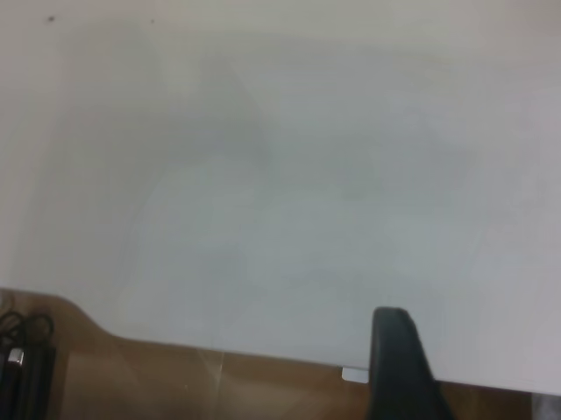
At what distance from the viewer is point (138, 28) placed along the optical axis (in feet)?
1.578

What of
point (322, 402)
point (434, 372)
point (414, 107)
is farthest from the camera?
point (322, 402)

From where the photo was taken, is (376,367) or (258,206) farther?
(258,206)

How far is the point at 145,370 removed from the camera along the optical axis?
124.0 centimetres

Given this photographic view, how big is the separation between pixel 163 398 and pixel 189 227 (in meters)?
0.916

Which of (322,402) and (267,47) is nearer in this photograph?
(267,47)

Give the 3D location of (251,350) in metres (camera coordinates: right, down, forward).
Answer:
(-0.018, 0.102, 0.398)

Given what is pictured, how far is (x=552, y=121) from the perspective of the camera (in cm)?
44.7

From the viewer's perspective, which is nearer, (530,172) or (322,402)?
(530,172)

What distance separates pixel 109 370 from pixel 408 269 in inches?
39.92

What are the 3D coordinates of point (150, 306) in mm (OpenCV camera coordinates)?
(-96, 71, 409)

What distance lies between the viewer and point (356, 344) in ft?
1.304

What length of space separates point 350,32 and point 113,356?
1.020m

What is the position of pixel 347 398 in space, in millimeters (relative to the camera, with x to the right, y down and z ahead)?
(162, 416, 1208)

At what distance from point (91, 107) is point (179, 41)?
9.6 centimetres

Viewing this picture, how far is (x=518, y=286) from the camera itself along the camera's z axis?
0.407m

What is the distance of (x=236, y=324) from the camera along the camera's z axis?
40.4cm

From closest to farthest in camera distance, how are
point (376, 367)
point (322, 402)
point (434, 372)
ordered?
point (376, 367) → point (434, 372) → point (322, 402)

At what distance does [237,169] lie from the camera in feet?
1.446

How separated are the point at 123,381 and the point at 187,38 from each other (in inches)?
38.24

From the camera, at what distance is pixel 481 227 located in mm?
422

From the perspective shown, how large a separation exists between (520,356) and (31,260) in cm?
37.7

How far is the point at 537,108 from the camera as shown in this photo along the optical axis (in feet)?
1.478
